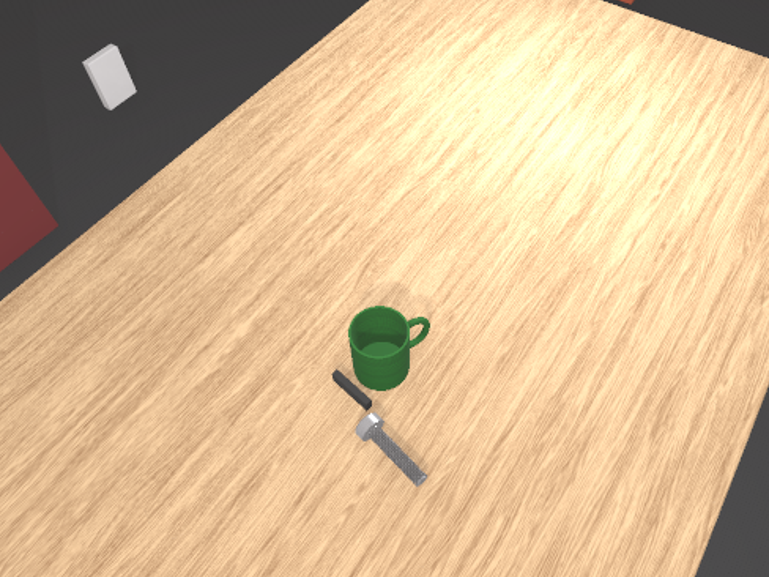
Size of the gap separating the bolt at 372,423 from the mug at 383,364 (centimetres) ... 4.3 centimetres
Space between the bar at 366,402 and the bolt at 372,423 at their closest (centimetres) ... 1.7 centimetres
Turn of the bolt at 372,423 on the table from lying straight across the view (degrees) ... 48°
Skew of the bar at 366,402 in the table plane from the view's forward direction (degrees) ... 43°
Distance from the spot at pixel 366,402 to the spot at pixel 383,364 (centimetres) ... 6.6 centimetres
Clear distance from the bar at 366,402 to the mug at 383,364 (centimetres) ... 1.4 centimetres
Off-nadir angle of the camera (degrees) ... 35°
